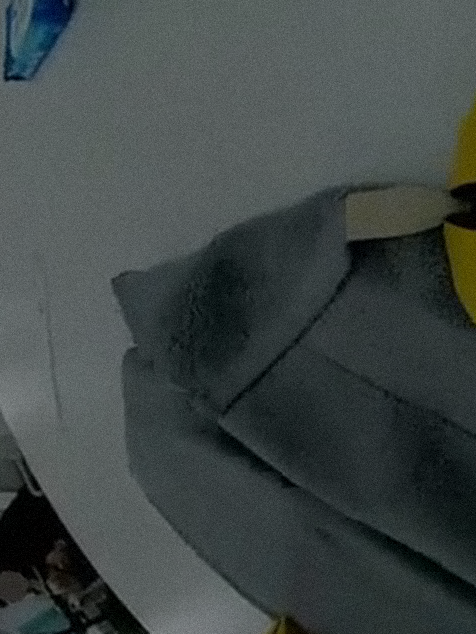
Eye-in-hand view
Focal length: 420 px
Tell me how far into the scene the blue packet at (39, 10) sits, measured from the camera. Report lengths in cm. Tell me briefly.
29 centimeters, roughly.
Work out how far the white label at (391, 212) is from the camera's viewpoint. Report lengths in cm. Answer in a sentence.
The camera is 12 centimeters from the white label at (391, 212).
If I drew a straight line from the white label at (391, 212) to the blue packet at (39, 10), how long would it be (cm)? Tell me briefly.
About 38 centimeters apart.
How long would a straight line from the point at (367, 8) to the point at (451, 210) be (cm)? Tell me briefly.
Around 9 centimeters.
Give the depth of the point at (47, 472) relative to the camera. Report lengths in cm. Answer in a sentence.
The point at (47, 472) sits about 83 centimeters away.
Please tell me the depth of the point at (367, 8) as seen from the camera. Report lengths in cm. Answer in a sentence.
It's 12 centimeters away.
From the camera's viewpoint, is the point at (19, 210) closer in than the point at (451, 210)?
no
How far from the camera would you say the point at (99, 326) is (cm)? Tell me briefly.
About 37 centimeters.
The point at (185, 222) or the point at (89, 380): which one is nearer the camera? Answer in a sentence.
Pretty sure it's the point at (185, 222).
